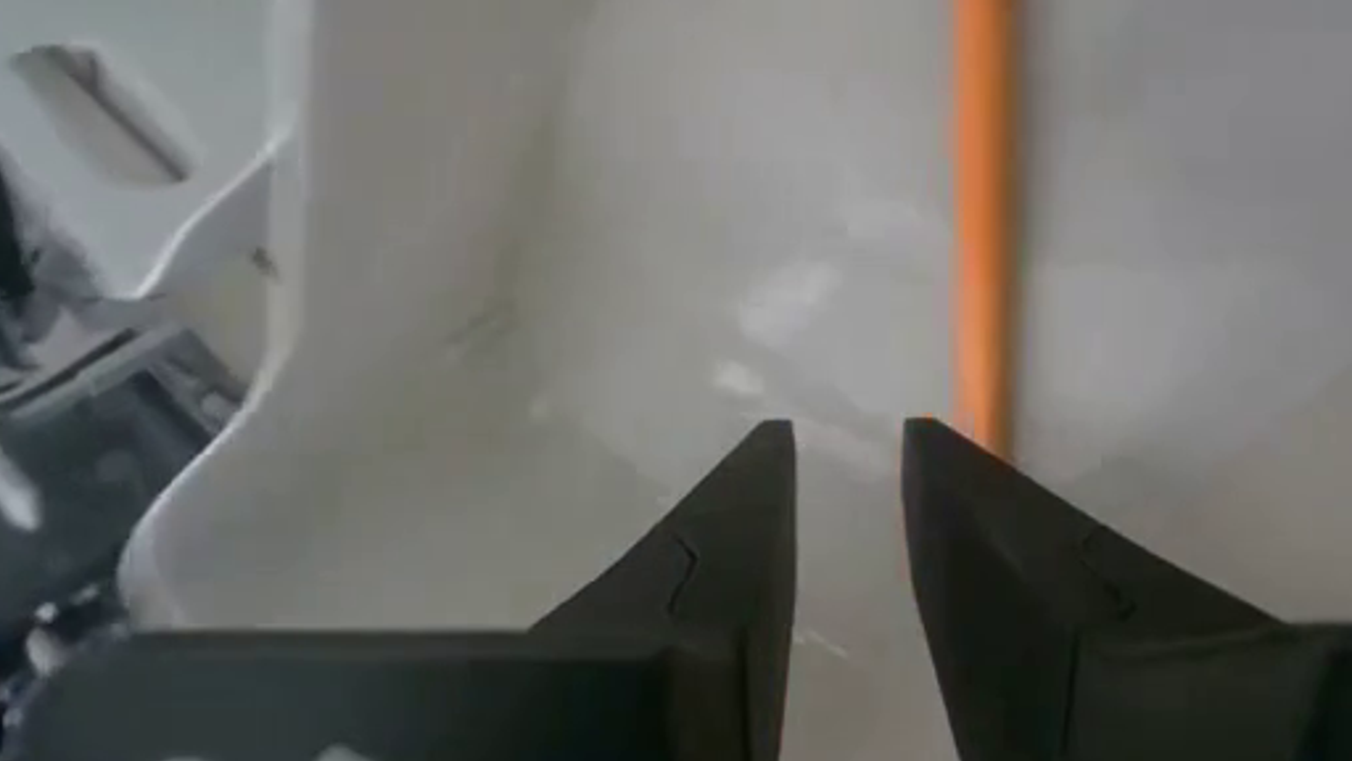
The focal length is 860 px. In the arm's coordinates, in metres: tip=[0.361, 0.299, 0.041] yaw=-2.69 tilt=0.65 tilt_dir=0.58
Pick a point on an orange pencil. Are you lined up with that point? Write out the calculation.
Orange pencil: at (980, 136)
Where the gripper would land if lowered vertically: (997, 322)
Gap right in the image ≈ -0.007 m
Gap up in the image ≈ 0.030 m
Image right, in the arm's axes = (cos(yaw), sin(yaw)) = (cos(-2.69), sin(-2.69)) = (-0.900, -0.436)
Image up, in the arm's axes = (-sin(yaw), cos(yaw)) = (0.436, -0.900)
Move = gap right * image right + gap up * image up = -0.007 * (-0.900, -0.436) + 0.030 * (0.436, -0.900) = (0.019, -0.024) m
Target = tip + move = (0.361, 0.299) + (0.019, -0.024) = (0.380, 0.275) m
Distance to move = sqrt(0.019^2 + (-0.024)^2) = 0.031 m
Lined up (within 0.02 m)? 0.031 >= 0.02, so no
